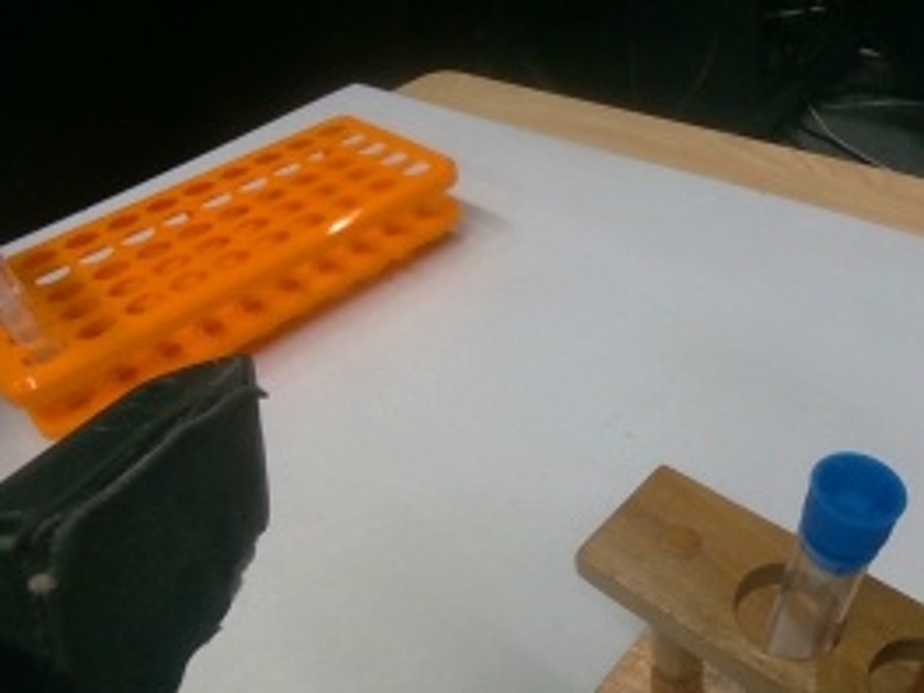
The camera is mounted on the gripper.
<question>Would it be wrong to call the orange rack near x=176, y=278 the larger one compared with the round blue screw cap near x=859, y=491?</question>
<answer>No.</answer>
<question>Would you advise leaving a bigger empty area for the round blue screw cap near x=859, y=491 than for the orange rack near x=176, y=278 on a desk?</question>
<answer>No.</answer>
